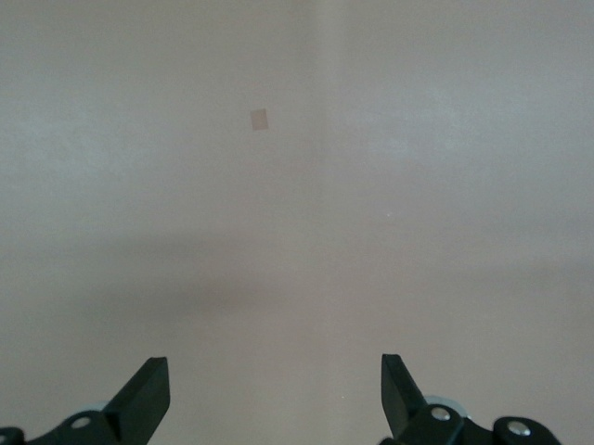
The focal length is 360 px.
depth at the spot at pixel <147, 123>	54 cm.
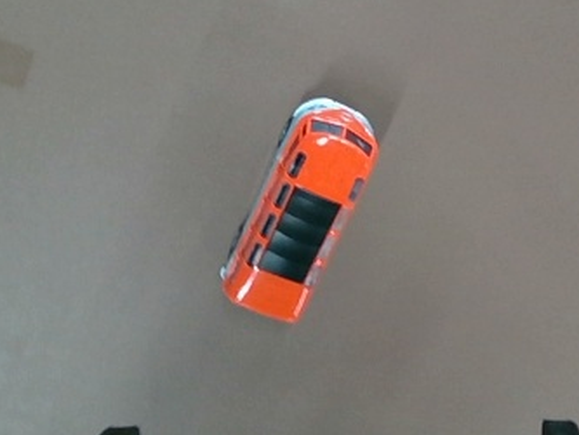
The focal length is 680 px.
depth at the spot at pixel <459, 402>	47 cm.
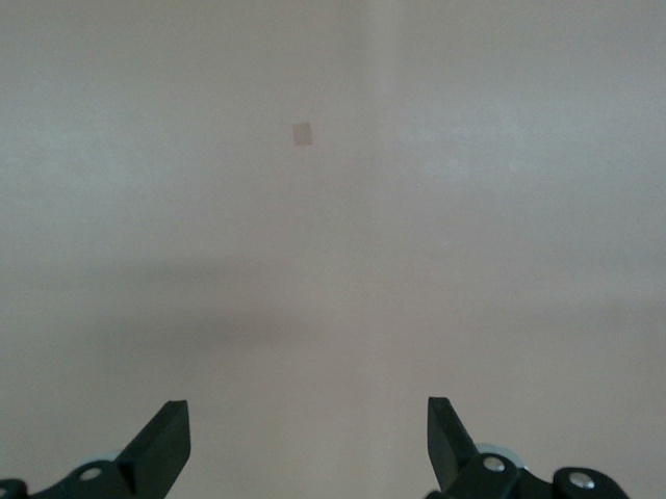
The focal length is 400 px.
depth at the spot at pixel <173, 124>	53 cm.
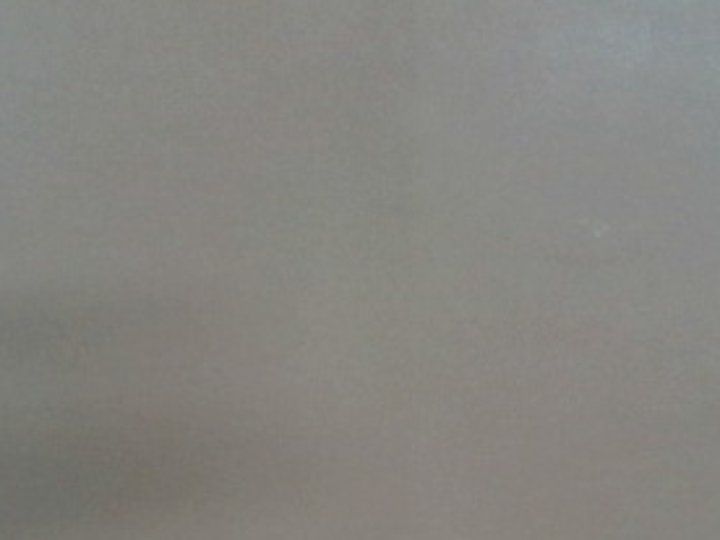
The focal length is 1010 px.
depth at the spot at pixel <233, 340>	57 cm.
